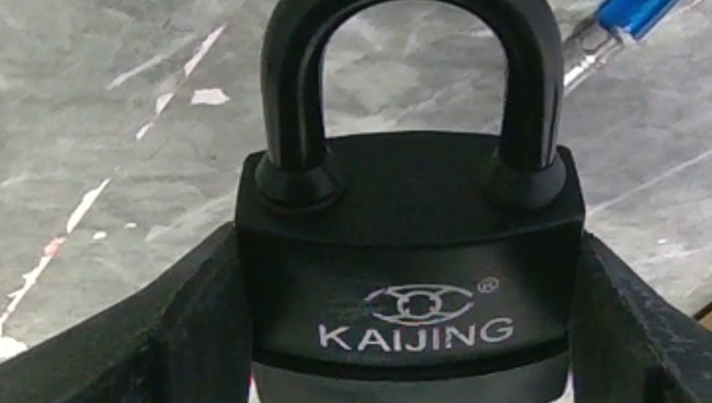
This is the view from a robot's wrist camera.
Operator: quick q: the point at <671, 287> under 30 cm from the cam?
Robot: No.
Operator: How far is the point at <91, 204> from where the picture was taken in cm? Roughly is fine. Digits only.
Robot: 23
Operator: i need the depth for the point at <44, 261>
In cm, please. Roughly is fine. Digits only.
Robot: 25
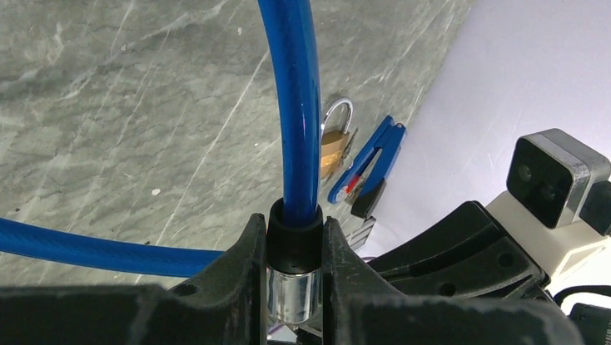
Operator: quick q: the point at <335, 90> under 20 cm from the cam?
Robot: No.
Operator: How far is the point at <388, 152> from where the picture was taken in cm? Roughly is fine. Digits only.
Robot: 51
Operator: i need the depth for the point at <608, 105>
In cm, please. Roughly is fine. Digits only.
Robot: 50
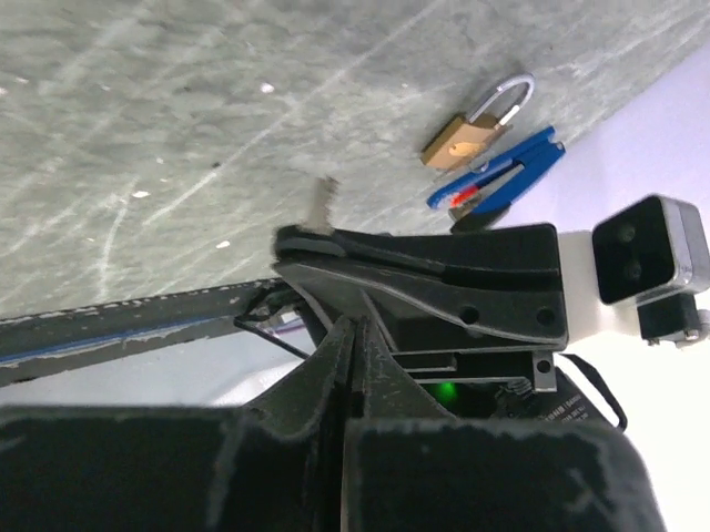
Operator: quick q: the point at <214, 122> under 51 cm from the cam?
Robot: Yes.
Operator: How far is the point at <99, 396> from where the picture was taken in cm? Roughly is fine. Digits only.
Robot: 56
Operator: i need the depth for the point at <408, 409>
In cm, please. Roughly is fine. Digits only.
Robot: 8
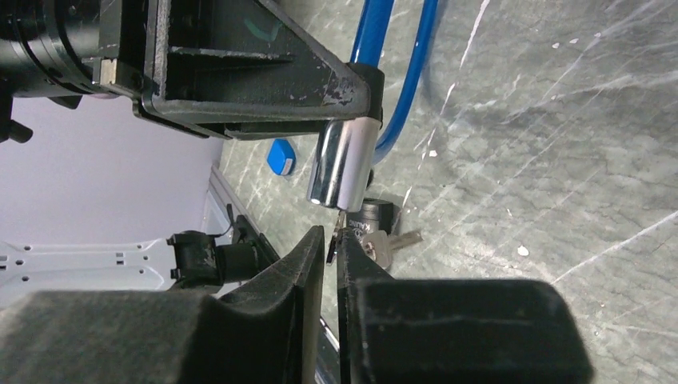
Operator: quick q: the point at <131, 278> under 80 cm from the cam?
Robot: Yes.
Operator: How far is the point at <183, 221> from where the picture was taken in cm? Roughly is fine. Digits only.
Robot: 81
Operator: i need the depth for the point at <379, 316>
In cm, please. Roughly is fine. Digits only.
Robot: 3
